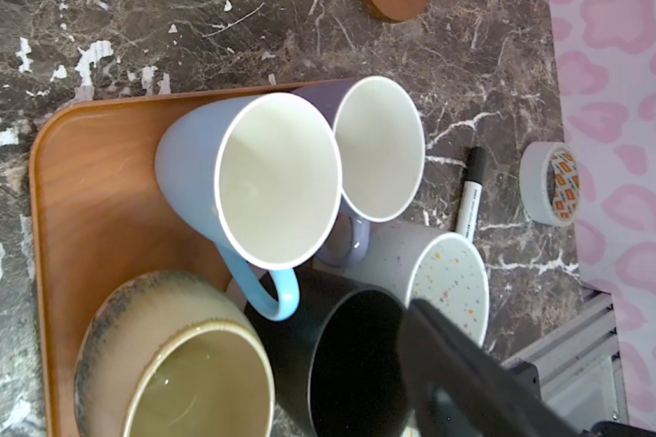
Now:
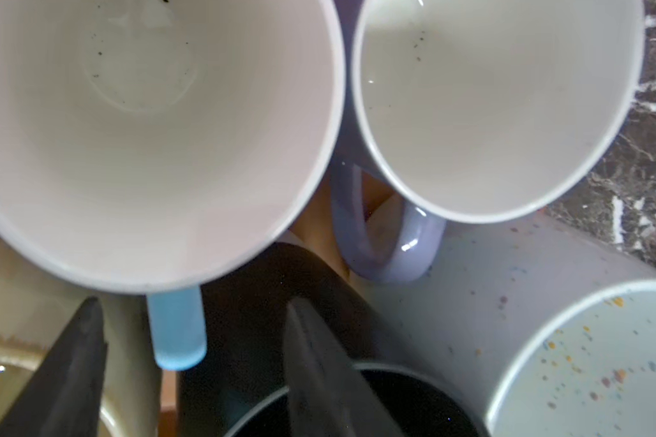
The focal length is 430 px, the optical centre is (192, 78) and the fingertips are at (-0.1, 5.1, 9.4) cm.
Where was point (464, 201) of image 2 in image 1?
[377, 212]
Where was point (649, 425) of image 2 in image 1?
[461, 310]
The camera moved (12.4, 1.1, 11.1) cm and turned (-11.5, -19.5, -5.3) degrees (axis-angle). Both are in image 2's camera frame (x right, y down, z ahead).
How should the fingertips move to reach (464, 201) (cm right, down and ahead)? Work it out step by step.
Same point in image 1: (377, 212)
Lens distortion: small
Without the rotation = (377, 212) rotated by (11.5, 19.5, 5.3) degrees = (559, 168)
Disparity in x = 559 − 464 = 95 px
Pixels from centre = 559 − 192 = 367 px
Depth = (focal length × move right − pixels from centre × move ahead) ÷ disparity = (430 × 12.4 − 367 × 11.1) ÷ 95 = (5332 − 4073.7) ÷ 95 = 1258.3 ÷ 95 = 13.2 cm
Right of the camera ≈ 8.4 cm
Down from the camera ≈ 3.6 cm
Offset = (right, down, depth) − fingertips = (8.4, 3.6, 13.2) − (-0.1, 5.1, 9.4) = (8.5, -1.5, 3.8) cm
Between the fingers? no
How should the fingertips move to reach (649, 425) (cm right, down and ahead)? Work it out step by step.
Same point in image 1: (461, 310)
Lens distortion: small
Without the rotation = (461, 310) rotated by (11.5, 19.5, 5.3) degrees = (654, 296)
Disparity in y = 296 − 425 = -129 px
Pixels from centre = 296 − 78 = 218 px
Depth = (focal length × move down − pixels from centre × move ahead) ÷ disparity = (430 × 1.1 − 218 × 11.1) ÷ (-129) = (473 − 2419.8) ÷ (-129) = -1946.8 ÷ (-129) = 15.1 cm
Right of the camera ≈ 16.2 cm
Down from the camera ≈ 11.4 cm
Offset = (right, down, depth) − fingertips = (16.2, 11.4, 15.1) − (-0.1, 5.1, 9.4) = (16.3, 6.3, 5.7) cm
Between the fingers? no
